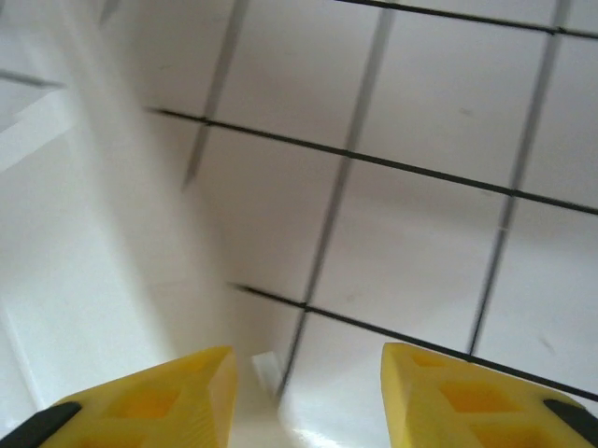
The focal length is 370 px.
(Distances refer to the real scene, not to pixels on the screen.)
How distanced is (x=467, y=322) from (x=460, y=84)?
14.3cm

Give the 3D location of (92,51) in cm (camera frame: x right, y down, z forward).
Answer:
(-15.2, -13.0, 27.0)

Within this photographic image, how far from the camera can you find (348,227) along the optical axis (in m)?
0.230

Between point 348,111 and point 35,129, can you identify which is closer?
point 348,111

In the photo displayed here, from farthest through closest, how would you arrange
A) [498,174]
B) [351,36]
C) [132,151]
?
1. [132,151]
2. [351,36]
3. [498,174]

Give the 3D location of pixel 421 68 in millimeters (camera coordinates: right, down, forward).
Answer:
(77, -99, 229)

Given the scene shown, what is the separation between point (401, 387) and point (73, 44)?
32.3cm

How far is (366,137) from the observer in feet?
0.760

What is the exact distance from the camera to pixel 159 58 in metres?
0.260

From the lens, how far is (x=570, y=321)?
20.5cm

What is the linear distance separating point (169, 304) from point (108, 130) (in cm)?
13.3

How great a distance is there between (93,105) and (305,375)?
0.787 ft

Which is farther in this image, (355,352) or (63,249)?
(63,249)

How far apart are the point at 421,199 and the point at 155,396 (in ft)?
0.624

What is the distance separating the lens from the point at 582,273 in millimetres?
206

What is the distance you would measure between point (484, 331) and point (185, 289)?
18.6 centimetres

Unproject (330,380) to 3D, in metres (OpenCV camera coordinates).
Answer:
(0.019, 0.093, 0.224)

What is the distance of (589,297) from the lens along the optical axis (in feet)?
0.670

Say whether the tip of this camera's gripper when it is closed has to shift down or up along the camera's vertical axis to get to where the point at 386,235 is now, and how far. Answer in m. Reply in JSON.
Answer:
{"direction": "up", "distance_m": 0.030}

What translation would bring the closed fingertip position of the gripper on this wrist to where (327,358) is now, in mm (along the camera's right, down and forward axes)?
(16, 46, 132)

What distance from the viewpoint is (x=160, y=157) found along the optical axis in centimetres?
25.5

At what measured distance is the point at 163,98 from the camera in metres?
0.258

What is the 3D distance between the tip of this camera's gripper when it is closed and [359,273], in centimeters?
13.8

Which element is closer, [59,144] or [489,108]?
[489,108]

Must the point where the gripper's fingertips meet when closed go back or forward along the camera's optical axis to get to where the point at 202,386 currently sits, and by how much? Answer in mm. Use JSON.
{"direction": "back", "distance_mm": 24}

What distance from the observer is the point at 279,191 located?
9.40 inches

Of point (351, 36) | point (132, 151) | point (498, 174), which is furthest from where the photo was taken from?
point (132, 151)
